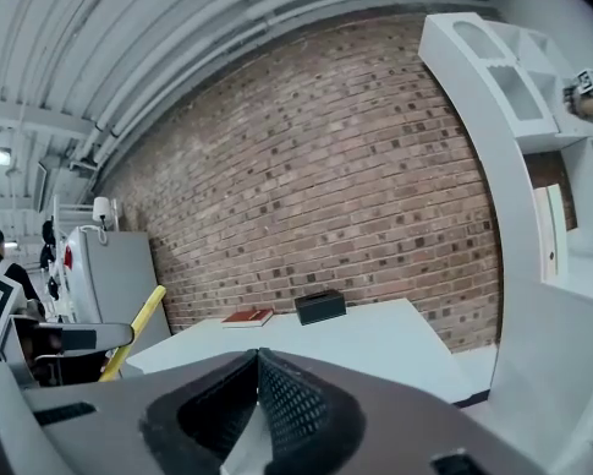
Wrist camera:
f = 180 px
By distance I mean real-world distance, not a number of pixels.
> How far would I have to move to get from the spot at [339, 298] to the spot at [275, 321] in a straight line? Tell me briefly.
About 33.4 cm, straight-line.
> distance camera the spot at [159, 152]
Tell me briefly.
The spot at [159, 152] sits about 121.2 cm away.
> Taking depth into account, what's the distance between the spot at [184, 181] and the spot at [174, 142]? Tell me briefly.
38.3 cm
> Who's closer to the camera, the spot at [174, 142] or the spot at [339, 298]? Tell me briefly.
Going with the spot at [339, 298].
